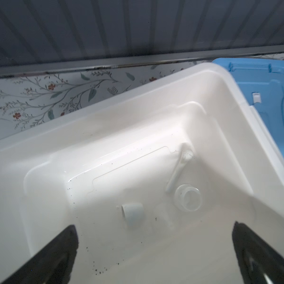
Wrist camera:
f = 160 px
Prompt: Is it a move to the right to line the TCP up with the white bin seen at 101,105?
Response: no

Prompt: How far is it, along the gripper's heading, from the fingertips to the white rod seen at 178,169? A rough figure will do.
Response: 22 cm

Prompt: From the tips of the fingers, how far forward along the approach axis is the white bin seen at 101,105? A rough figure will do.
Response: 12 cm

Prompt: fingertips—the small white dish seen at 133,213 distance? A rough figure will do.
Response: 24 cm

